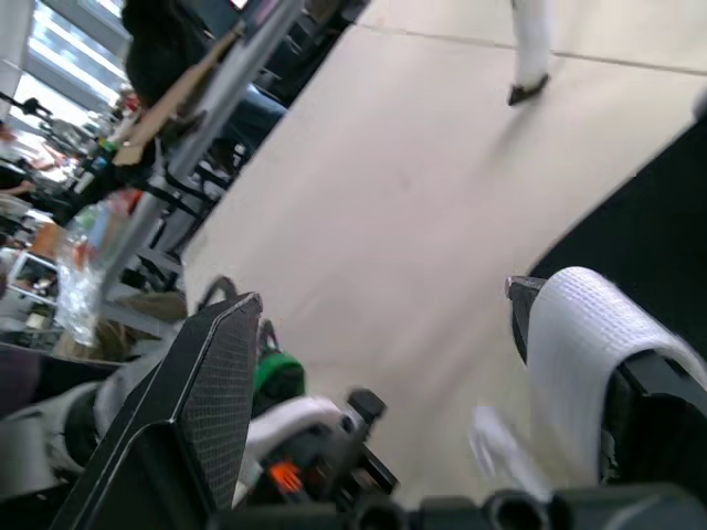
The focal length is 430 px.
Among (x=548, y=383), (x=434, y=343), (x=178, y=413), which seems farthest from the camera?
(x=434, y=343)

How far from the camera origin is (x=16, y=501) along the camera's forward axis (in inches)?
11.16

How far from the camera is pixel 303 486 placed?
0.177 metres

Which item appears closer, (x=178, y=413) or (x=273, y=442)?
(x=178, y=413)

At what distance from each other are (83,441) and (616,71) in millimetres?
417

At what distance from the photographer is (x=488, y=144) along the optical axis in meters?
0.322

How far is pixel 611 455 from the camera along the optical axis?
0.233 feet

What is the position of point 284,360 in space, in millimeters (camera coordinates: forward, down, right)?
(229, 50, -38)

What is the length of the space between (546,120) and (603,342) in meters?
0.259

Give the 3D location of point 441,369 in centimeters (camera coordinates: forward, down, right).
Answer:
(25.0, 6.0, 4.9)

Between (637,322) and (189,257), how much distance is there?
73.3 cm

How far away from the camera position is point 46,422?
0.966 ft

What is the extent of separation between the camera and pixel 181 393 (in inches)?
2.50

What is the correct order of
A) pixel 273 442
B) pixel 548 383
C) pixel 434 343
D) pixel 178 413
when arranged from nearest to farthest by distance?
pixel 178 413, pixel 548 383, pixel 273 442, pixel 434 343

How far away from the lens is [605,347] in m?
0.071

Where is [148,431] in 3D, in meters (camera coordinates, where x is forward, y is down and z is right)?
(0.060, 0.023, -0.029)

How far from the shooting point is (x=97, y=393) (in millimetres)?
290

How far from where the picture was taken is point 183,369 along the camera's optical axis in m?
0.068

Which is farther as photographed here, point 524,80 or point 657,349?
point 524,80

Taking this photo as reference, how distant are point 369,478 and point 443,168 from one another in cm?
24.1

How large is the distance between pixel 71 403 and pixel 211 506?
0.294 m

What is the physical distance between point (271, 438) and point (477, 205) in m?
0.204

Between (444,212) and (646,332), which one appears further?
(444,212)
